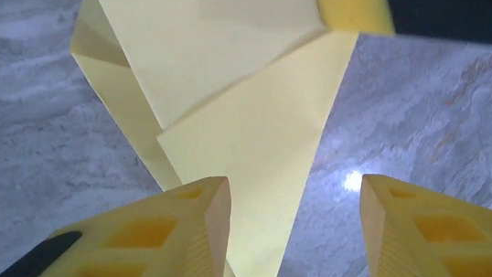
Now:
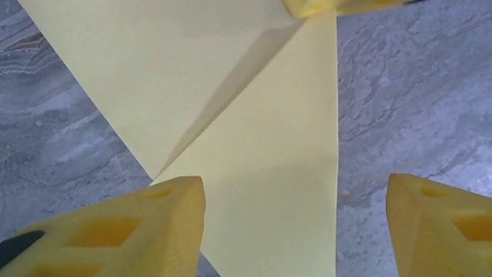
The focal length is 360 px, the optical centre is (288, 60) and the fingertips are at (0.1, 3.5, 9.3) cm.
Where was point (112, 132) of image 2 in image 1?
[80, 78]
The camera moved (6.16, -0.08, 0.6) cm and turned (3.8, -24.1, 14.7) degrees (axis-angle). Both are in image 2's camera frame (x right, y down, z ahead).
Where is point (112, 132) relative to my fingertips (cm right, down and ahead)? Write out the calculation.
Same point in image 1: (80, 78)
Lens distortion: small
Corrected for the turn = (80, 78) rotated by (-3.8, 24.1, -14.7) degrees = (261, 126)
Shift in x = 261 - 112 = 149 px
Pixels from centre = 261 - 288 = -27 px
Depth = (focal length × move right - pixels from centre × move ahead) / shift = (360 × 6.16 - (-27) × 0.6) / 149 = (2217.6 - (-16.2)) / 149 = 2233.8 / 149 = 15.0 cm
Right of the camera = (x - centre x) × depth / focal length = (112 - 288) × 15.0 / 360 = -7.3 cm
Down from the camera = (y - centre y) × depth / focal length = (132 - 60) × 15.0 / 360 = 3.0 cm
Offset = (right, down, depth) - fingertips = (-7.3, 3.0, 15.0) - (0.1, 3.5, 9.3) = (-7.4, -0.5, 5.7) cm
Would closing now pinch that exact spot? no
